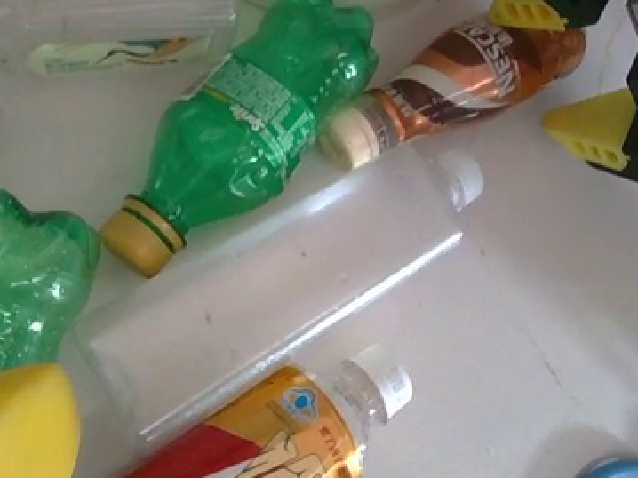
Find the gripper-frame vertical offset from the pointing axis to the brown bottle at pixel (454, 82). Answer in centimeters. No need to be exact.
6 cm down
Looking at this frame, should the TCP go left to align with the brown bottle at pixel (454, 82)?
no
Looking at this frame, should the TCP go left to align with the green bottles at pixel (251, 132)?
yes
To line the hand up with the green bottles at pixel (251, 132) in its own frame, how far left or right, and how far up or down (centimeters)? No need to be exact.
5 cm left and 5 cm down
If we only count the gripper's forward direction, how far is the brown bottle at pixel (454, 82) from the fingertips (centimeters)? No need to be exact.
about 27 cm
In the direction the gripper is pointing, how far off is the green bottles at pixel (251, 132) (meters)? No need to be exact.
about 0.20 m
